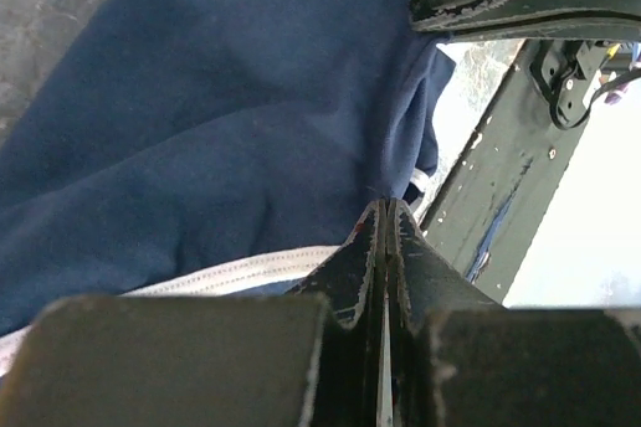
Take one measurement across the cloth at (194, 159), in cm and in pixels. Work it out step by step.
Physical span ≈ 9.7 cm
Edge pixels: (73, 46), (289, 247)
Span in the image = √((289 − 73)² + (247 − 46)²) = 295 px
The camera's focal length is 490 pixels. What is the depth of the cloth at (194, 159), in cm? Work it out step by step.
Distance from the camera = focal length × physical span / span in the image = 490 × 9.7 / 295 = 16.1 cm
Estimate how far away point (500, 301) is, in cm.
36.5
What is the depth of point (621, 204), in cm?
49.7
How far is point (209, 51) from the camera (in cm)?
17.0
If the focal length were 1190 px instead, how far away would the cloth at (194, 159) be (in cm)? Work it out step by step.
Distance from the camera = focal length × physical span / span in the image = 1190 × 9.7 / 295 = 39.1 cm
